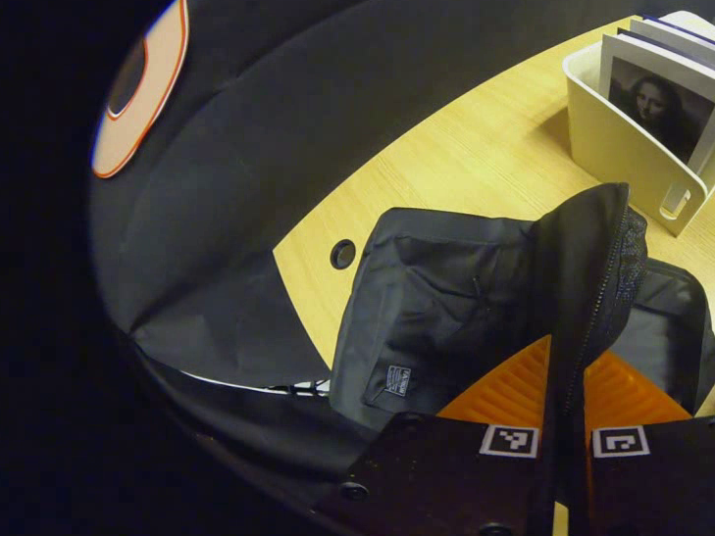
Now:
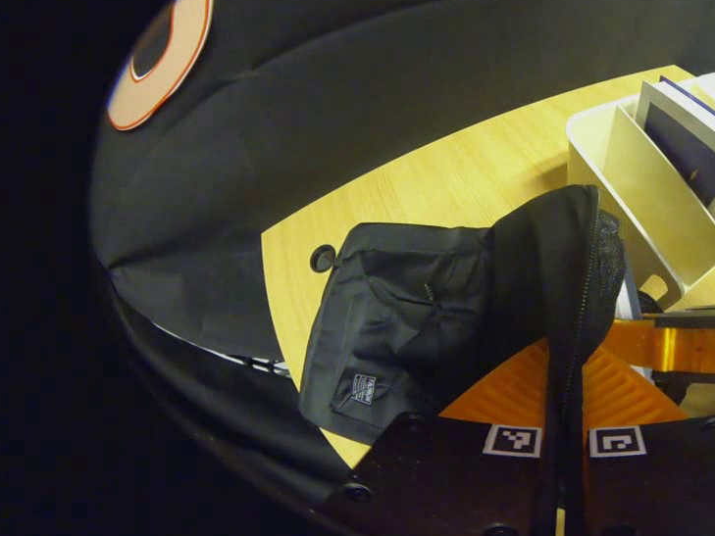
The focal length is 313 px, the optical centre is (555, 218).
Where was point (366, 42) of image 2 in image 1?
[351, 30]
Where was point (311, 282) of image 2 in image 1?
[336, 280]
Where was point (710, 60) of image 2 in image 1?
[667, 7]
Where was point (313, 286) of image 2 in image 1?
[339, 284]
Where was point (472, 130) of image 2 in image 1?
[460, 102]
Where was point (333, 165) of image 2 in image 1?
[333, 158]
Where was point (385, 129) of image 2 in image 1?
[379, 113]
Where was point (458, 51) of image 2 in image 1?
[437, 26]
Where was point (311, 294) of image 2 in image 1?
[339, 291]
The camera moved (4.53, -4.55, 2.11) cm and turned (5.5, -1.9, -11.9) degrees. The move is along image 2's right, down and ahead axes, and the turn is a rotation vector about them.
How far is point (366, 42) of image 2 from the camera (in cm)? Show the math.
Same point in image 1: (351, 30)
Lens distortion: too large to triangulate
Depth by eye ≈ 28.8 cm
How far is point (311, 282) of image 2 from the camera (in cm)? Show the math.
Same point in image 1: (336, 280)
Lens distortion: too large to triangulate
Depth by eye ≈ 41.0 cm
